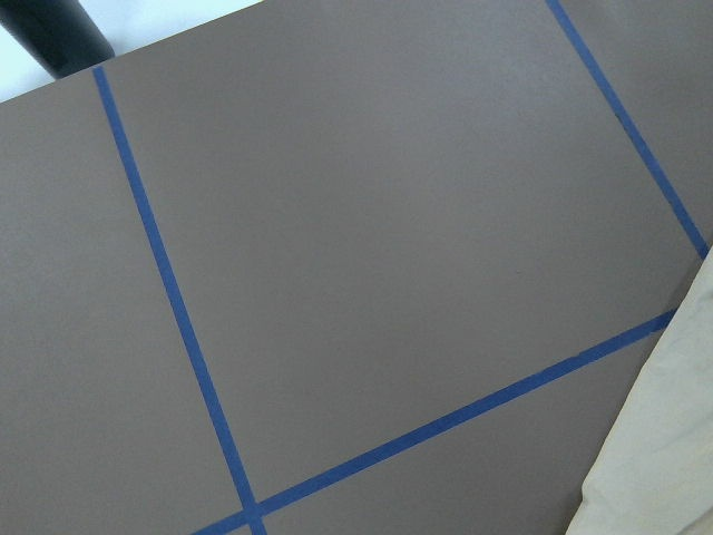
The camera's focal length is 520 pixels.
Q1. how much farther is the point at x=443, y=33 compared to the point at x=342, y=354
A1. 6.3cm

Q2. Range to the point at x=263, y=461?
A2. 38.1cm

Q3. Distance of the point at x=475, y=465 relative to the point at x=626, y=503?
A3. 10.9cm

